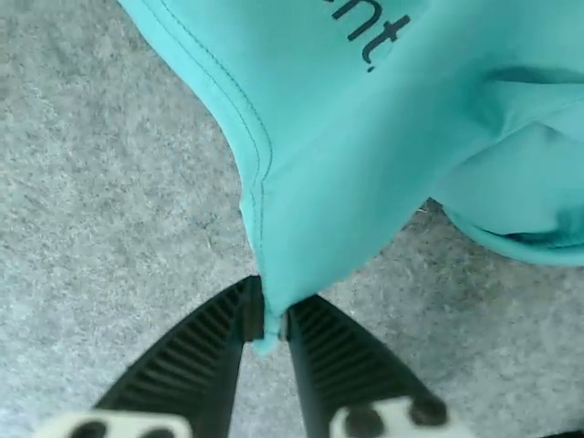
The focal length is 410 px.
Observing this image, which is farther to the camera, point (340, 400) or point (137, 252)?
point (137, 252)

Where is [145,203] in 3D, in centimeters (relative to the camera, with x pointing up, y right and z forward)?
(0.8, -6.6, 18.5)

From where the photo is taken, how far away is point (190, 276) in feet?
0.665

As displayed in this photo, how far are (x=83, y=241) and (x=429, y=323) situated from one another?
178 mm

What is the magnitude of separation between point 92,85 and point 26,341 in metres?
0.141

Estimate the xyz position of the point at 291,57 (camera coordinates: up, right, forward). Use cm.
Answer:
(5.8, 0.0, 14.6)

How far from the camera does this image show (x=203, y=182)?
0.598 ft

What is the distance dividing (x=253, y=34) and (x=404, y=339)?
170 mm

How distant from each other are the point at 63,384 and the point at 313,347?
0.193m

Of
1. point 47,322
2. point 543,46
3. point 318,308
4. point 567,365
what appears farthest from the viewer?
point 567,365

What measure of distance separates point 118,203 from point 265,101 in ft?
0.277

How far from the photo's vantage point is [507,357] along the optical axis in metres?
0.233

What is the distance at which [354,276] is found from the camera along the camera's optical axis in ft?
0.674

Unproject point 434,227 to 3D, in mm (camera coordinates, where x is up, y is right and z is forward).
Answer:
(-3, 68, 195)

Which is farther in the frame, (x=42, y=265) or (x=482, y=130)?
(x=42, y=265)

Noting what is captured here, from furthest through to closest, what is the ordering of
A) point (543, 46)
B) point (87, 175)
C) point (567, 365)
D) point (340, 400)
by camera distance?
1. point (567, 365)
2. point (87, 175)
3. point (543, 46)
4. point (340, 400)

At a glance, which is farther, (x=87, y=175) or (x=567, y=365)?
(x=567, y=365)

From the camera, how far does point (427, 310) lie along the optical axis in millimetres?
217

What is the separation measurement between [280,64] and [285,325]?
0.296 feet

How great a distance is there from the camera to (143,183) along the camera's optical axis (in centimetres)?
18.1

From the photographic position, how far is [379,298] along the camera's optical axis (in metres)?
0.212

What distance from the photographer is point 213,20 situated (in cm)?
14.2

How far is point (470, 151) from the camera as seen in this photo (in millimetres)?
151
